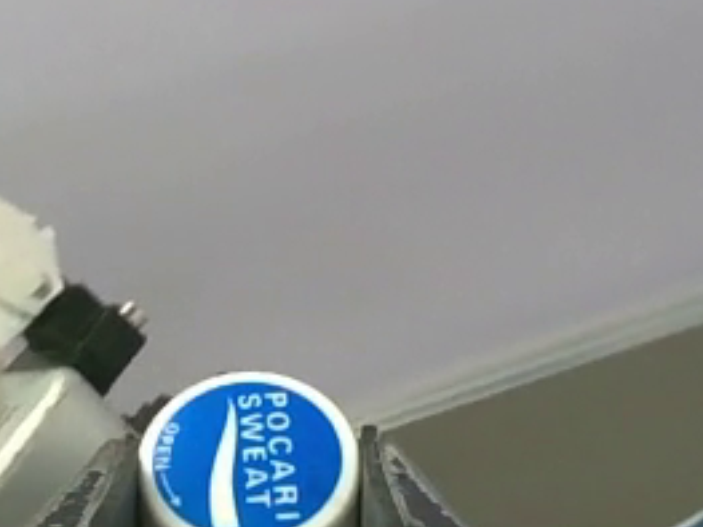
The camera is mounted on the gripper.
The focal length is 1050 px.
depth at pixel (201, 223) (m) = 0.748
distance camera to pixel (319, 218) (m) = 0.770
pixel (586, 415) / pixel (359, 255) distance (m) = 0.205
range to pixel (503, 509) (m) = 0.727
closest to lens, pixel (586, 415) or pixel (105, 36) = pixel (105, 36)
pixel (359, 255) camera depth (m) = 0.798
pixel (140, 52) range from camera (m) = 0.662
